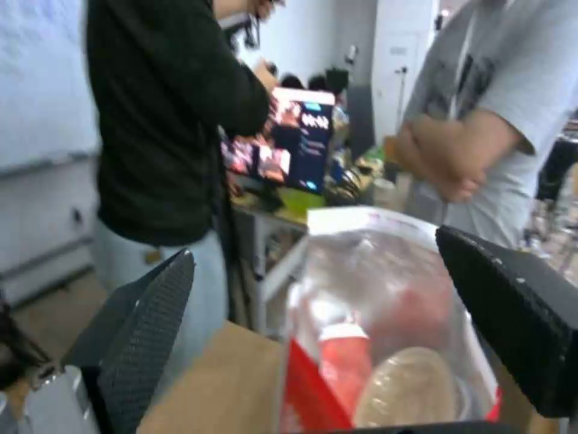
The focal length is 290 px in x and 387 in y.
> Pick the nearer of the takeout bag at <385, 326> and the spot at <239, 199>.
the takeout bag at <385, 326>
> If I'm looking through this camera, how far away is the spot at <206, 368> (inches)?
27 in
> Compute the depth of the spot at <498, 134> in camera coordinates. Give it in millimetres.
571 mm
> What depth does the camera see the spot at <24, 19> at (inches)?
70 in
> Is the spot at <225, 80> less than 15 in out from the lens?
nope
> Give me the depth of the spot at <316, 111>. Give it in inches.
53 in
